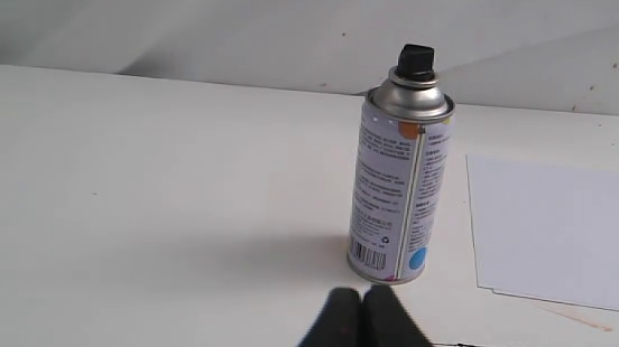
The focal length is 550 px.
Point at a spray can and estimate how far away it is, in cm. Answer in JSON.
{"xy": [399, 185], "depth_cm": 34.7}
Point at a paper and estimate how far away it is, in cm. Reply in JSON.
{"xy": [594, 237], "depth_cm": 47.2}
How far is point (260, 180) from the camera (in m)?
0.504
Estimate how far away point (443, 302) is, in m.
0.389
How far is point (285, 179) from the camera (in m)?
0.509
